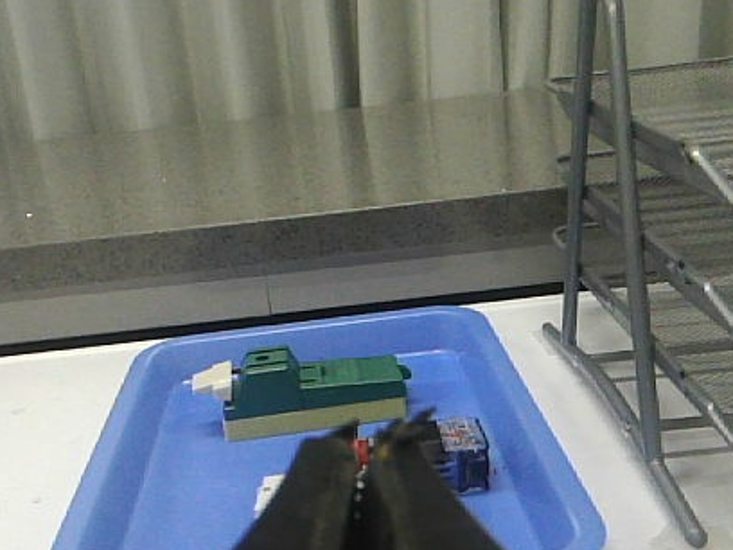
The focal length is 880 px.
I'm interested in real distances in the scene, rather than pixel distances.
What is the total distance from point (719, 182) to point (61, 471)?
0.423 metres

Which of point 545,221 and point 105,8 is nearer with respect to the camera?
point 545,221

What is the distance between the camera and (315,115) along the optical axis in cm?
125.0

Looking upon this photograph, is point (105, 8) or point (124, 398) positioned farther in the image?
point (105, 8)

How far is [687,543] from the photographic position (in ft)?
1.421

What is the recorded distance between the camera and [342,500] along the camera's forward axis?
4.06 inches

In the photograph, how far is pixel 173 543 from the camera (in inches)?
18.54

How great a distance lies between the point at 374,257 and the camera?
749 mm

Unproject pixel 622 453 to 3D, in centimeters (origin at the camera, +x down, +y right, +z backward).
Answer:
(10.4, 14.9, -51.6)

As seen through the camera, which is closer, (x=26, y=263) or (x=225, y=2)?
(x=26, y=263)

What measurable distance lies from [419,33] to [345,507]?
124.5 cm

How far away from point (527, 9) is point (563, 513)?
97.8 centimetres

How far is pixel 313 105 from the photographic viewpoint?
51.25 inches

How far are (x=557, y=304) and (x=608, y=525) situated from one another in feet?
1.009

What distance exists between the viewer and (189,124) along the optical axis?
1.297m

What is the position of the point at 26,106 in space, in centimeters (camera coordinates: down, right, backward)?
(-24.2, -49.2, -127.7)

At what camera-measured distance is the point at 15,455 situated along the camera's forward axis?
587 mm
